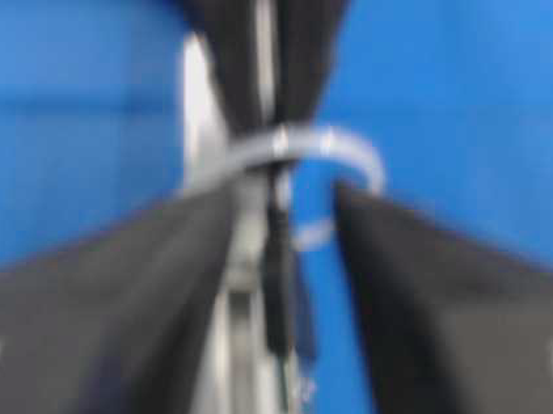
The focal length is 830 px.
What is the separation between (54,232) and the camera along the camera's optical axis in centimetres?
25.5

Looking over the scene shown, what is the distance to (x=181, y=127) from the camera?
28.3cm

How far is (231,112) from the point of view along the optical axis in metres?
0.188

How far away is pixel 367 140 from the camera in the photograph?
285 millimetres

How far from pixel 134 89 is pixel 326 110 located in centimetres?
6.8

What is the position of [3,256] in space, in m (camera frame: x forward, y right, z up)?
(0.249, -0.082, -0.015)

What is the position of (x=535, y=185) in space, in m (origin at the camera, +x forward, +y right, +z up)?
(0.281, 0.087, 0.007)

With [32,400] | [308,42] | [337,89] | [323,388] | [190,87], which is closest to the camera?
[32,400]

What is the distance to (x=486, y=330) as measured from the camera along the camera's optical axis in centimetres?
7.1

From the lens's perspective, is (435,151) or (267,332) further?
(435,151)

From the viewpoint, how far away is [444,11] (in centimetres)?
32.7

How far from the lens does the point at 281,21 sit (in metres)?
0.177

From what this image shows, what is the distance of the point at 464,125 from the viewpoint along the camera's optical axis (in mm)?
293

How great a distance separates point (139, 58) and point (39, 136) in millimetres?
48

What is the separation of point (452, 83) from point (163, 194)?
0.379ft

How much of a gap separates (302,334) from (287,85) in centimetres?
5.4

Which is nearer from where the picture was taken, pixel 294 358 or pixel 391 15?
pixel 294 358

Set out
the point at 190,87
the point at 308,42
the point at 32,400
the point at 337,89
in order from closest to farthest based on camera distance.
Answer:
the point at 32,400, the point at 308,42, the point at 190,87, the point at 337,89

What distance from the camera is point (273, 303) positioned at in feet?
0.603

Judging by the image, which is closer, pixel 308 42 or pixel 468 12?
pixel 308 42

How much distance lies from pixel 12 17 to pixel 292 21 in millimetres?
170

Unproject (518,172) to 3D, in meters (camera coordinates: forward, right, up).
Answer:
(0.284, 0.082, 0.012)

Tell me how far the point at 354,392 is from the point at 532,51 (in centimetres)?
15.8
